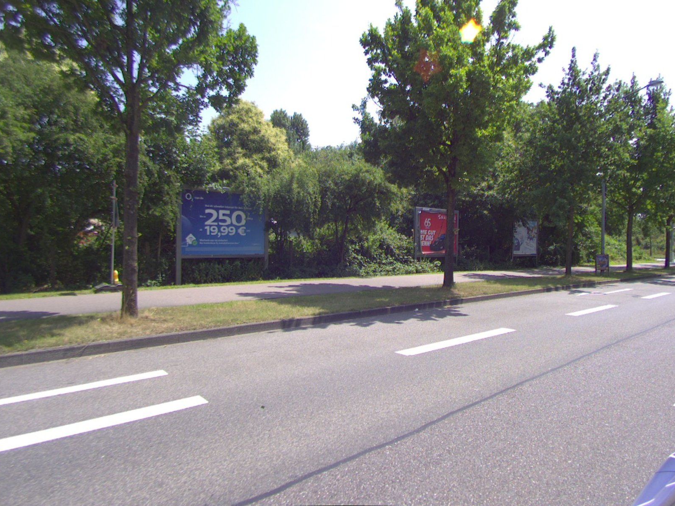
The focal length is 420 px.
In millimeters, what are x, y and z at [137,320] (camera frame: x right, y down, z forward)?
(-3541, 1152, 7525)

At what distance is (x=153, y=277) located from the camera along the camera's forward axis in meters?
16.3

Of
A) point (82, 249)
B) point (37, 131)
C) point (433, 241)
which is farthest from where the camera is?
point (433, 241)

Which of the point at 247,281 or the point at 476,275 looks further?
the point at 476,275

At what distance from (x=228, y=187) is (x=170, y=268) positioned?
394 centimetres

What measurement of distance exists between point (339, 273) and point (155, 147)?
9.08 m

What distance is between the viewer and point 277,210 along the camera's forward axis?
62.1 feet

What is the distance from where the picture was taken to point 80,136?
12.2 meters

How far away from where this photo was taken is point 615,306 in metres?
11.1

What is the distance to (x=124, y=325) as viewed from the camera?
724 centimetres

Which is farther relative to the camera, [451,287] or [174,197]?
[174,197]

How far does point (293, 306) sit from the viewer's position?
963 centimetres

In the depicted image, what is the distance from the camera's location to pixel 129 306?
30.5 ft

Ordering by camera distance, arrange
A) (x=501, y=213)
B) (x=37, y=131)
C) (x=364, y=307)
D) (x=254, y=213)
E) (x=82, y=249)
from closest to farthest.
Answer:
(x=364, y=307) < (x=37, y=131) < (x=82, y=249) < (x=254, y=213) < (x=501, y=213)

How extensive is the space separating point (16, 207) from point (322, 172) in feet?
37.9

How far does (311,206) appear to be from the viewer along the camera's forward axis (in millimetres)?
18039

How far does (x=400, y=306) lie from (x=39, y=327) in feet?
23.6

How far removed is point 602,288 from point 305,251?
12817 mm

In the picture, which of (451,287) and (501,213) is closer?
(451,287)

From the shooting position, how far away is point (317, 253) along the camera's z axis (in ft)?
70.1

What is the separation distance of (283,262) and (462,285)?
33.1 ft

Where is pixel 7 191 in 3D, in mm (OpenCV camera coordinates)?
(-10781, -1939, 13919)

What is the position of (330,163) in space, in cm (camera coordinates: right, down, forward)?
(-32, -400, 1950)
